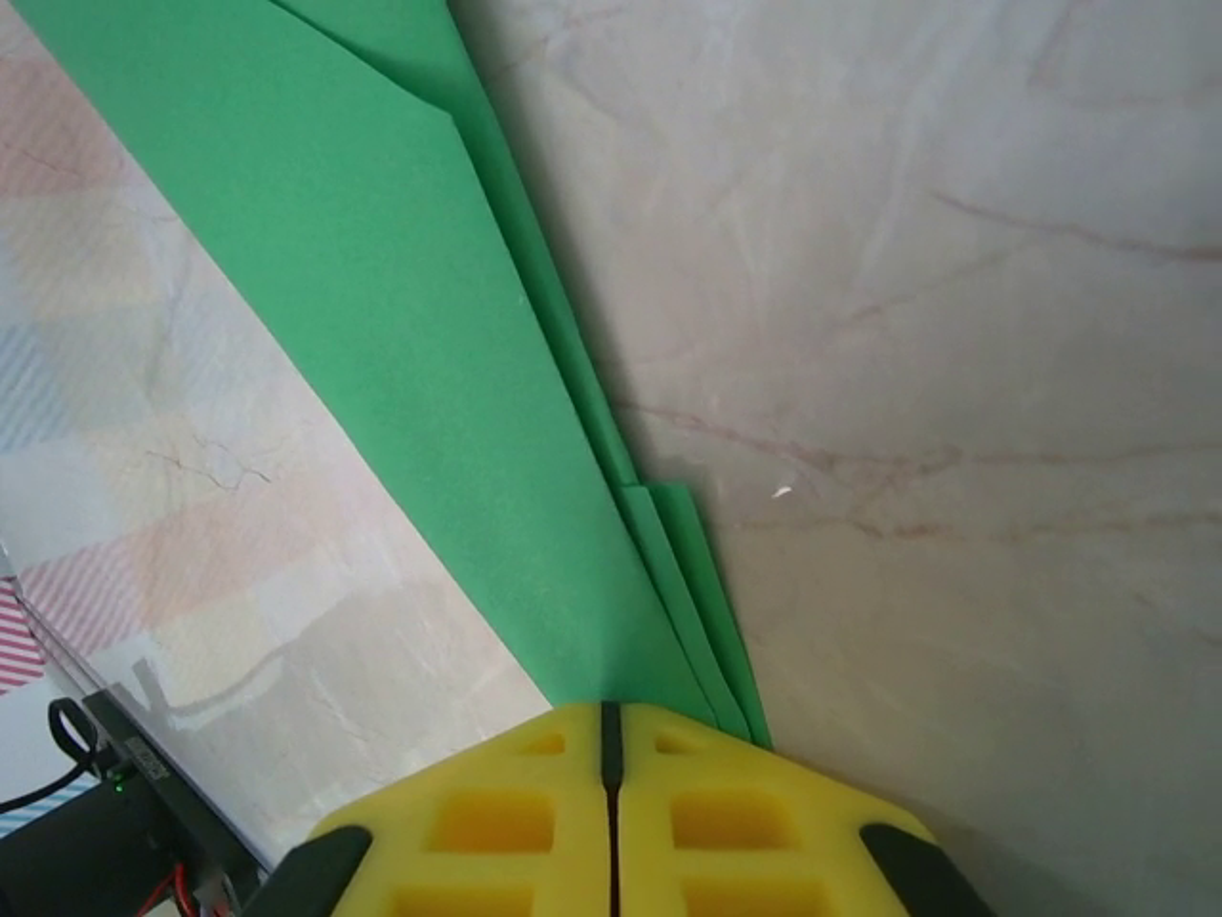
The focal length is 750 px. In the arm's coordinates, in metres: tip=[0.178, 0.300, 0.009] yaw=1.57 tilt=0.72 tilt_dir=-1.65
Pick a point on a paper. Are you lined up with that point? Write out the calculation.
Paper: pixel (365, 287)
Where the gripper would land if lowered straight down: (629, 730)
Offset right in the image ≈ -0.034 m
Offset up in the image ≈ 0.053 m
Image right, in the arm's axes = (cos(yaw), sin(yaw)) = (cos(1.57), sin(1.57)) = (0.001, 1.000)
Image up, in the arm's axes = (-sin(yaw), cos(yaw)) = (-1.000, 0.001)
Move = offset right * image right + offset up * image up = -0.034 * (0.001, 1.000) + 0.053 * (-1.000, 0.001) = (-0.053, -0.034) m
Target = tip + move = (0.178, 0.300) + (-0.053, -0.034) = (0.125, 0.266) m
Length of the move = sqrt((-0.053)^2 + (-0.034)^2) = 0.063 m
Lined up (within 0.02 m)? 0.063 >= 0.02, so no
